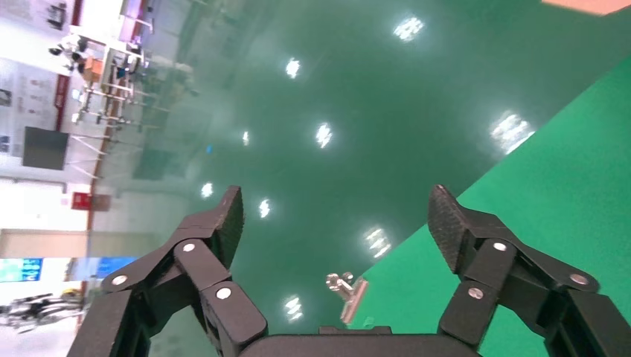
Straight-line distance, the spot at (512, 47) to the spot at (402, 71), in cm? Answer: 18.5 centimetres
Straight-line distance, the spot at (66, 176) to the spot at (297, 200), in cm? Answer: 361.7 centimetres
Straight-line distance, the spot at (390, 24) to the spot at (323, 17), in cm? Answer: 23.1 centimetres
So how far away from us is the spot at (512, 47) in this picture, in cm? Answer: The depth is 43.6 centimetres.
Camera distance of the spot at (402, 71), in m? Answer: Around 0.584 metres.
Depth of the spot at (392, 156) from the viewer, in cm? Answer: 58.2 centimetres, roughly.
